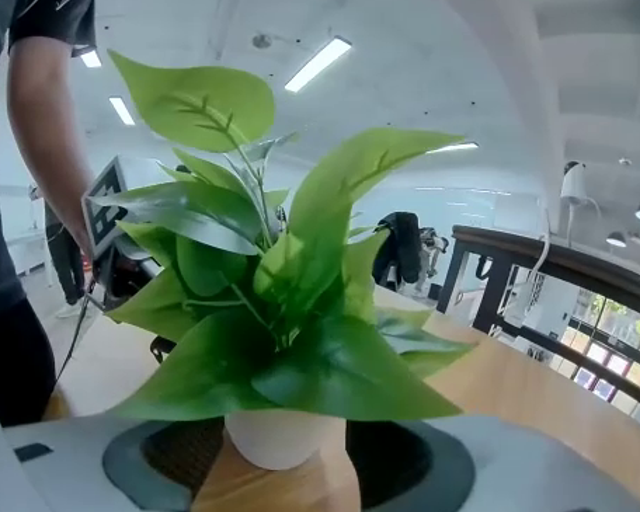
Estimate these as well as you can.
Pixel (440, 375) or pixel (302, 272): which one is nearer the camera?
pixel (302, 272)

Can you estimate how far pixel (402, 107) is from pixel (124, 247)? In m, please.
4.81m

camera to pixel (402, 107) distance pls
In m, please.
3.64m

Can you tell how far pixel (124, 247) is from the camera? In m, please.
0.13m

